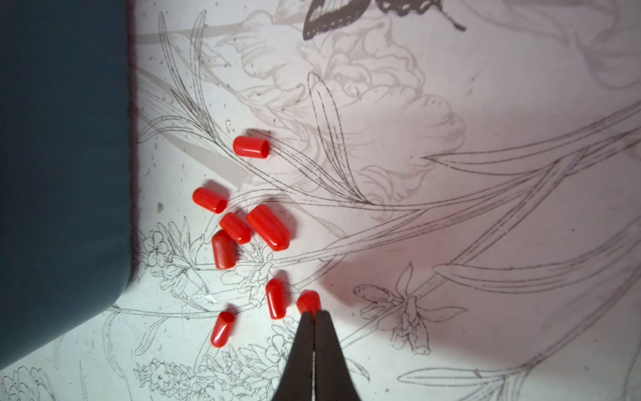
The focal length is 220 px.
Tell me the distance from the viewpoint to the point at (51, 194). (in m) around 0.104 meters
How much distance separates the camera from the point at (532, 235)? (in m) around 0.086 meters
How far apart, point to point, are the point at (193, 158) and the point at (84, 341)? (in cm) around 17.9 centimeters
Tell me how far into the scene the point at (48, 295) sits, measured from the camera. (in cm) around 10.6 centimeters
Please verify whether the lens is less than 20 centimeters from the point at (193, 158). yes
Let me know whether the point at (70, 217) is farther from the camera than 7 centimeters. yes
